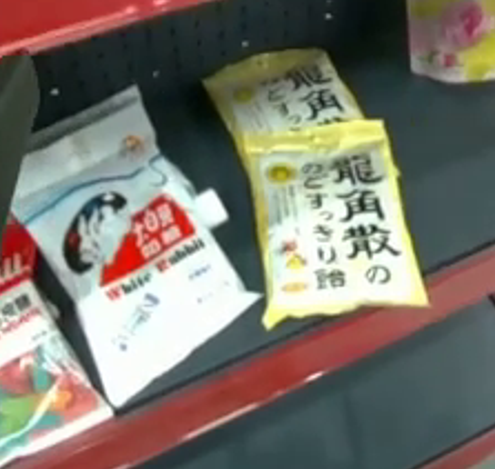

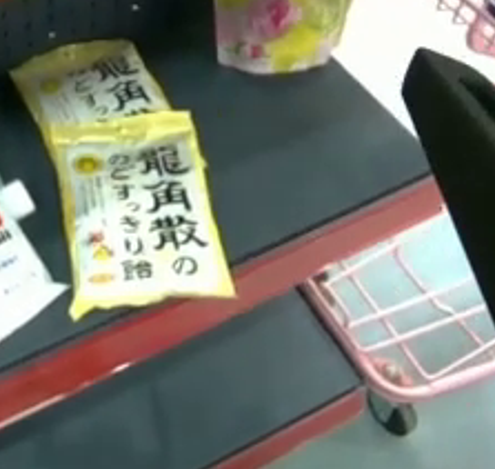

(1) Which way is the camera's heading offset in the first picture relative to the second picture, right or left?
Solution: left
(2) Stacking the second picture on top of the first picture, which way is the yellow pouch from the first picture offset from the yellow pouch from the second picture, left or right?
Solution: right
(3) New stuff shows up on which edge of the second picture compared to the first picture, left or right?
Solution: right
